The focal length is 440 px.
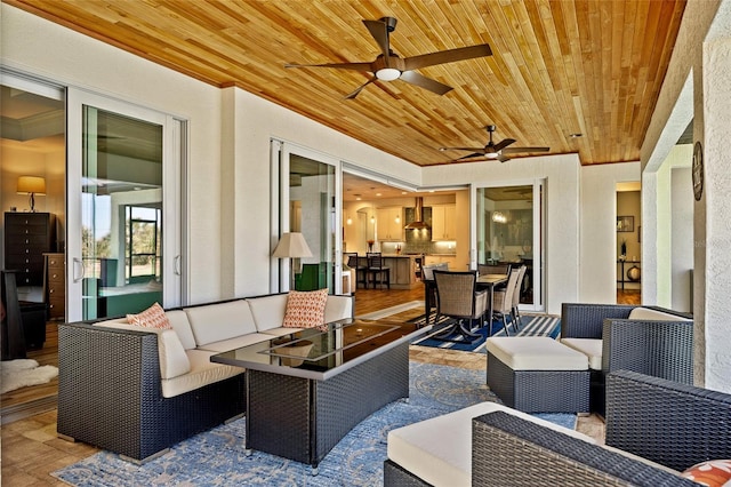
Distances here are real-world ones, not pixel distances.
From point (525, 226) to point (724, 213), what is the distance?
20.6 ft

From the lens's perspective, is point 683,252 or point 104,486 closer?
point 104,486

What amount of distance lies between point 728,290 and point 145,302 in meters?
4.21

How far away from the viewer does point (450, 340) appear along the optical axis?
5586 mm

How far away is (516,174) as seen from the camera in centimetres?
825

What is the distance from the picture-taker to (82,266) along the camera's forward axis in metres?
3.49

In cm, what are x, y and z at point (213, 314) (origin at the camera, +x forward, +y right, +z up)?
(365, -126, -59)

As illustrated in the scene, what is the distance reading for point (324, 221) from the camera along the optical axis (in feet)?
20.1

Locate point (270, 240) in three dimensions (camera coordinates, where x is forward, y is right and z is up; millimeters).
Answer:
(5000, -1075, 32)

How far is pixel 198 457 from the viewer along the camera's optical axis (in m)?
2.49

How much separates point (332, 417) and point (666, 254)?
6.66 meters

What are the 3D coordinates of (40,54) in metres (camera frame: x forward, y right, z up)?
(3.17, -2.32, 1.35)

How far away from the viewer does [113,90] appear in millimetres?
3664

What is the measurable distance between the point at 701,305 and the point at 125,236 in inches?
164

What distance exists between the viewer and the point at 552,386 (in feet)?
10.3

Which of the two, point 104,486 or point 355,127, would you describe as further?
point 355,127

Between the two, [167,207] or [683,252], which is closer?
[167,207]

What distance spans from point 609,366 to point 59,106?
4628 millimetres

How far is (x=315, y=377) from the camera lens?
2.21 m

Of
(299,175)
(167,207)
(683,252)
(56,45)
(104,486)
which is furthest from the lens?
(683,252)

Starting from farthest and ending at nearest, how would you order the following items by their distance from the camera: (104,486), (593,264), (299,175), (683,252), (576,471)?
1. (593,264)
2. (683,252)
3. (299,175)
4. (104,486)
5. (576,471)

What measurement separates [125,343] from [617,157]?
8.56m

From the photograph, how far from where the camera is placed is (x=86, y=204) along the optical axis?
3.54 metres
